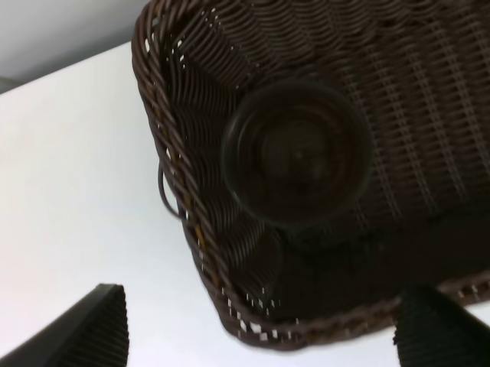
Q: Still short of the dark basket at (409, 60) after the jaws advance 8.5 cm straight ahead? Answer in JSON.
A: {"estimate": true}
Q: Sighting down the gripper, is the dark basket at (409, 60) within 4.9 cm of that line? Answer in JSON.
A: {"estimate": false}
